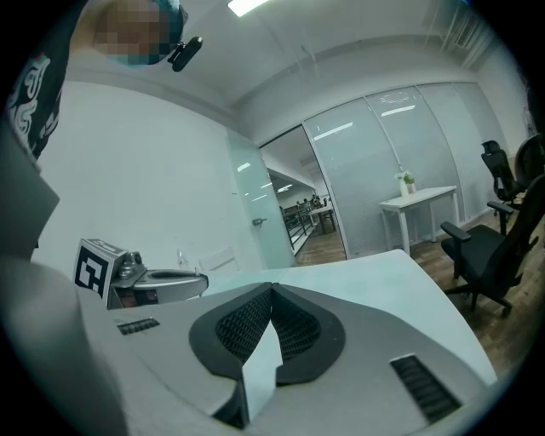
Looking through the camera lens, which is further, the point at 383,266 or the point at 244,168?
the point at 244,168

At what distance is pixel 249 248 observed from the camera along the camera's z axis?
1.40 meters

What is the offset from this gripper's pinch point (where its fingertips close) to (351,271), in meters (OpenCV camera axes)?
(0.258, 0.118, 0.250)

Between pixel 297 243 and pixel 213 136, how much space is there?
3.00 m

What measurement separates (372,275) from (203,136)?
1.76m

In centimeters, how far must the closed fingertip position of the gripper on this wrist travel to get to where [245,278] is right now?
53.8

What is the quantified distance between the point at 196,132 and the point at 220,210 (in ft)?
3.03

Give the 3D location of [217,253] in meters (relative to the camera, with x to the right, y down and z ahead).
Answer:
(-0.476, 0.308, 1.043)

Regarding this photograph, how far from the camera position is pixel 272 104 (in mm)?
1913

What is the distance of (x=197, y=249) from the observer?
91.0cm

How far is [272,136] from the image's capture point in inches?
80.03

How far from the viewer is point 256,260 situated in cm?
144.9

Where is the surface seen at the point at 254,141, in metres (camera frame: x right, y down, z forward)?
(-0.347, -1.428, 2.199)

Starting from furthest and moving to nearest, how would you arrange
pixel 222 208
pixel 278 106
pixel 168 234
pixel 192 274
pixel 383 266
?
pixel 278 106 > pixel 222 208 > pixel 168 234 > pixel 383 266 > pixel 192 274

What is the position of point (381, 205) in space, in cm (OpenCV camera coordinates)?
(137.0, -15.4, 134.4)

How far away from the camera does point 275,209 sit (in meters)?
2.16

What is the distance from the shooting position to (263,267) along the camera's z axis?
4.955ft

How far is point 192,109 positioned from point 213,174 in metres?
1.21

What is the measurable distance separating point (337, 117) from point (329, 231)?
10.334 ft

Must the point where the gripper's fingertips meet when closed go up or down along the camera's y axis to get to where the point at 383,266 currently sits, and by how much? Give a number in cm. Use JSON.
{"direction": "down", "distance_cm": 9.4}

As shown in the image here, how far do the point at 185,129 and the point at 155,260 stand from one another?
1.25 meters

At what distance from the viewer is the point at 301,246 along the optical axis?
3194 millimetres

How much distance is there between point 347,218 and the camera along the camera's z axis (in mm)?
1712

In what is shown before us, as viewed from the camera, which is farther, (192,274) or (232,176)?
(232,176)

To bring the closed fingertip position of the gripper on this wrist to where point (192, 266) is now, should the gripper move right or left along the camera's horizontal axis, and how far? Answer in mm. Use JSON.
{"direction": "left", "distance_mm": 585}

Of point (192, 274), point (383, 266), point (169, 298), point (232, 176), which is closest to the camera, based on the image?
point (169, 298)

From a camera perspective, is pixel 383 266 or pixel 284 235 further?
pixel 284 235
